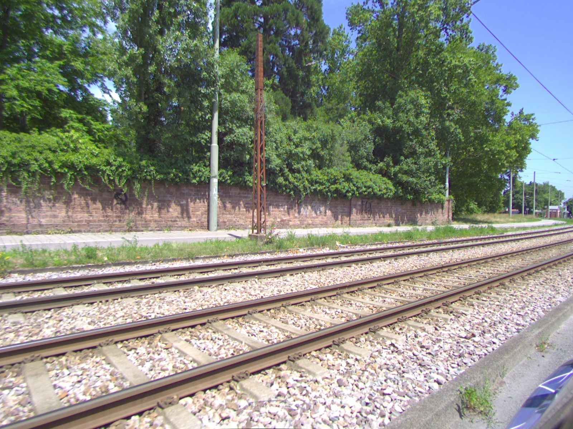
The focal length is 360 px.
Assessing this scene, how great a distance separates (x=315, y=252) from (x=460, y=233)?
13.3 meters

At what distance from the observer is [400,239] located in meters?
16.5

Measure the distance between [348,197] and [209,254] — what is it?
14.4m

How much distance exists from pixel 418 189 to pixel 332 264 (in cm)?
2209

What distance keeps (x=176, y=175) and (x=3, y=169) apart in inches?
236

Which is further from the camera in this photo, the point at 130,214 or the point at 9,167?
the point at 130,214

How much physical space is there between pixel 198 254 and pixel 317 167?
12.4 metres

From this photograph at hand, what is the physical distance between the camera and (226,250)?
10.4 m

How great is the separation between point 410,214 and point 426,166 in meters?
4.21

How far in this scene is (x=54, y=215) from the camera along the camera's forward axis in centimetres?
1219

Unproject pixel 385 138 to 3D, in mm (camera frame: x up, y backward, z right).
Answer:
(5456, -27019, 7396)

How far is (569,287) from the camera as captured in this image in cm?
724

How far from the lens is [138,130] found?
45.3 feet

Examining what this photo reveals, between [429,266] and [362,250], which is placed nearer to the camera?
[429,266]

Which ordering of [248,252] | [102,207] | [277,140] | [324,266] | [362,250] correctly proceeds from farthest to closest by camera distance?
1. [277,140]
2. [102,207]
3. [362,250]
4. [248,252]
5. [324,266]

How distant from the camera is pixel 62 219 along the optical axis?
12.4 m

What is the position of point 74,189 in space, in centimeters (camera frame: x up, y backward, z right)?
(87, -1259, -779)

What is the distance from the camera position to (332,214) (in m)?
22.5

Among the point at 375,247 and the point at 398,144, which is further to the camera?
the point at 398,144

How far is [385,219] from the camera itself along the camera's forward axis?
86.6 feet

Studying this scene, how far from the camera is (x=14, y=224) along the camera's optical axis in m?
11.4

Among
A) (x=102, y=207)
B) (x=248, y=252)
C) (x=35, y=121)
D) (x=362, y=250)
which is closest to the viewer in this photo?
(x=248, y=252)

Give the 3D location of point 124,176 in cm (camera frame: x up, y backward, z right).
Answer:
(143, -1332, -625)
